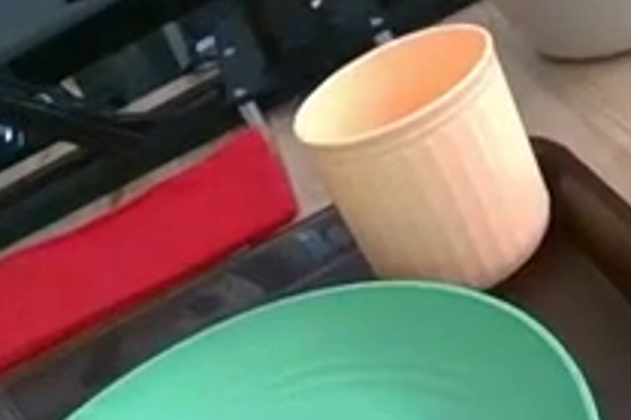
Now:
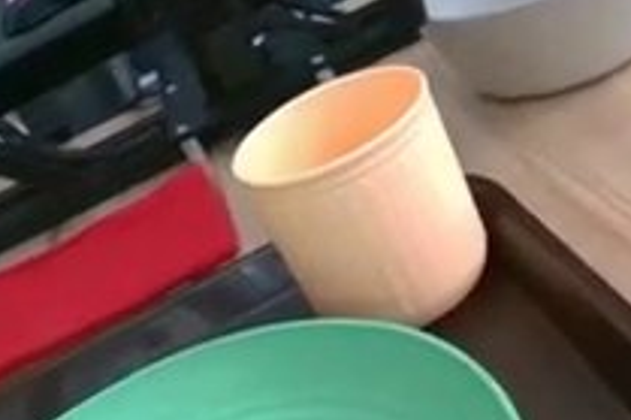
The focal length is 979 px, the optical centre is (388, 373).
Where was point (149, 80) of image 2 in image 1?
[206, 44]
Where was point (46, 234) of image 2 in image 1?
[108, 197]
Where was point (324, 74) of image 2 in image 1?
[383, 35]
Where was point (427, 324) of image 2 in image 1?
[489, 287]
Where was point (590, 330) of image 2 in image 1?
out of view
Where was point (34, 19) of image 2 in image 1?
out of view
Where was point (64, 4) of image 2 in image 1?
out of view
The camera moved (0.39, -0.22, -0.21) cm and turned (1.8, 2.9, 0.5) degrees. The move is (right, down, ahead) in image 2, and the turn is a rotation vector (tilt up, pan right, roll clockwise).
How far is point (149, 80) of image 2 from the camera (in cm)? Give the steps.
In image 1: (206, 44)
Lens distortion: small
Corrected for the turn = (206, 44) rotated by (-1.8, -2.9, -0.5) degrees = (154, 76)
Parallax in x = 154 - 149 = 5 px, too small to triangulate
Estimated depth ≈ 86.3 cm
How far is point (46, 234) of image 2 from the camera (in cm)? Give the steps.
In image 1: (108, 197)
Lens distortion: small
Corrected for the turn = (108, 197) rotated by (-1.8, -2.9, -0.5) degrees = (54, 229)
Parallax in x = 54 - 46 = 8 px, too small to triangulate
Estimated depth ≈ 71.5 cm
